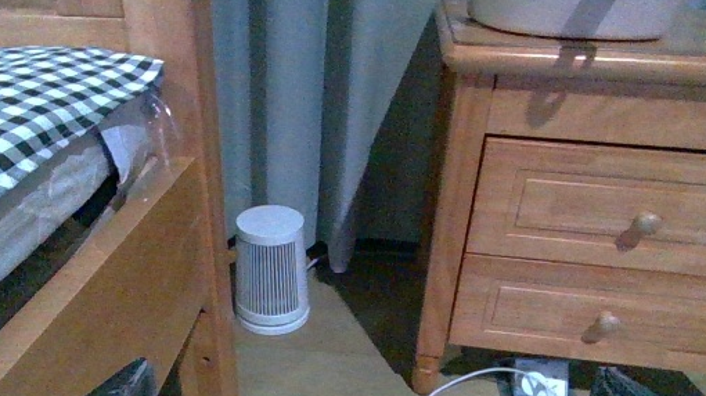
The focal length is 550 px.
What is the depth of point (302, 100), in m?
0.880
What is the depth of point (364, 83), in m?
0.898
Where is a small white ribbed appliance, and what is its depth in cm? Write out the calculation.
Pixel: (273, 287)
Edge pixels: (272, 205), (272, 334)
Apparent size = 334 − 205 = 129 px
Actual size ≈ 21.8 cm
Depth = focal length × actual size ÷ apparent size = 550 × 21.8 ÷ 129 = 92.9 cm
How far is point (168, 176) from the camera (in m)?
0.481
